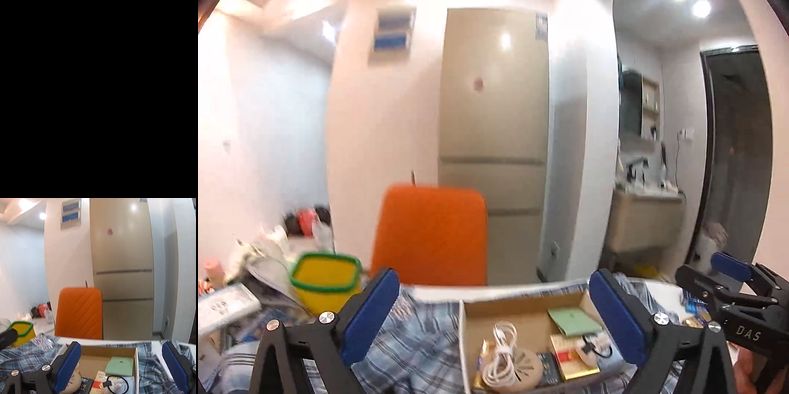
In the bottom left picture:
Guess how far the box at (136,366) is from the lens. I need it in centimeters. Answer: approx. 26.3 centimeters
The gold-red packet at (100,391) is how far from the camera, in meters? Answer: approx. 0.215 meters
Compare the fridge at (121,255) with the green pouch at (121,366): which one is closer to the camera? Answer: the green pouch
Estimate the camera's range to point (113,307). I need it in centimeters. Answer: approx. 106.9 centimeters
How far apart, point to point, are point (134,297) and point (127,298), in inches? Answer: approx. 2.7 inches
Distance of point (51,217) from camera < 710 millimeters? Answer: no
